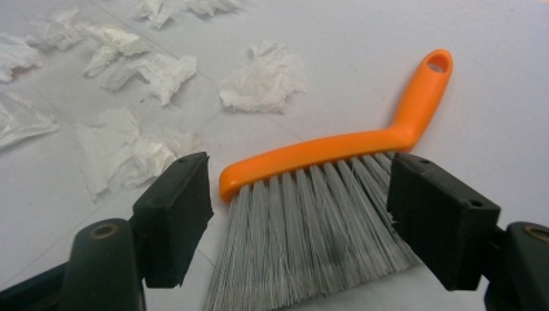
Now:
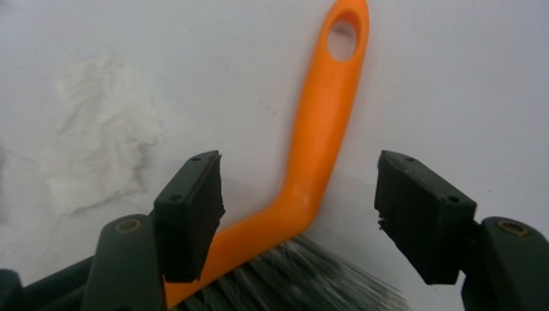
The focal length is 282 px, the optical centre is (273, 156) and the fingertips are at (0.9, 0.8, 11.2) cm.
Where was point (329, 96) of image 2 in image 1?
[429, 84]
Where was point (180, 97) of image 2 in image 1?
[322, 76]
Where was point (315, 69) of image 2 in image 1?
[419, 73]
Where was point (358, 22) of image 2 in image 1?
[446, 60]
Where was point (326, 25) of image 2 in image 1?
[426, 59]
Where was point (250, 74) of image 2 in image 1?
[370, 76]
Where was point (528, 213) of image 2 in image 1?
out of view
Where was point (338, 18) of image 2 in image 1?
[433, 58]
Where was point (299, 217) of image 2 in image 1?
[405, 138]
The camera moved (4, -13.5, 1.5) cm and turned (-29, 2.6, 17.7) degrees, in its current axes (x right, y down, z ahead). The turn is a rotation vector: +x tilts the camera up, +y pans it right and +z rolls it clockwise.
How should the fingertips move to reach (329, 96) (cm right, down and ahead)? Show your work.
In image 1: (429, 84)
Lens distortion: small
Without the rotation = (429, 84) rotated by (29, -2.6, -17.7) degrees = (403, -171)
Parallax in y = -171 − 96 = -267 px
Pixels from centre = -171 − 156 = -327 px
Depth = (focal length × move down − pixels from centre × move ahead) ÷ parallax = (282 × (-13.5) − (-327) × 1.5) ÷ (-267) = (-3807 − (-490.5)) ÷ (-267) = -3316.5 ÷ (-267) = 12.4 cm
Right of the camera = (x − centre x) × depth ÷ focal length = (329 − 273) × 12.4 ÷ 282 = 2.5 cm
Down from the camera = (y − centre y) × depth ÷ focal length = (96 − 156) × 12.4 ÷ 282 = -2.6 cm
From the fingertips = (right, down, depth) − fingertips = (2.5, -2.6, 12.4) − (0.9, 0.8, 11.2) = (1.6, -3.4, 1.2) cm
Would closing now pinch that exact spot? no
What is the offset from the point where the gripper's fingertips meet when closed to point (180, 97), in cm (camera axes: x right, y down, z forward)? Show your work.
In image 1: (322, 76)
Lens distortion: small
Without the rotation = (322, 76) rotated by (29, -2.6, -17.7) degrees = (260, -136)
Parallax in y = -136 − 97 = -233 px
Pixels from centre = -136 − 156 = -292 px
Depth = (focal length × move down − pixels from centre × move ahead) ÷ parallax = (282 × (-13.5) − (-292) × 1.5) ÷ (-233) = (-3807 − (-438)) ÷ (-233) = -3369 ÷ (-233) = 14.5 cm
Right of the camera = (x − centre x) × depth ÷ focal length = (180 − 273) × 14.5 ÷ 282 = -4.8 cm
Down from the camera = (y − centre y) × depth ÷ focal length = (97 − 156) × 14.5 ÷ 282 = -3.0 cm
From the fingertips = (right, down, depth) − fingertips = (-4.8, -3.0, 14.5) − (0.9, 0.8, 11.2) = (-5.7, -3.8, 3.3) cm
Would closing now pinch that exact spot? no
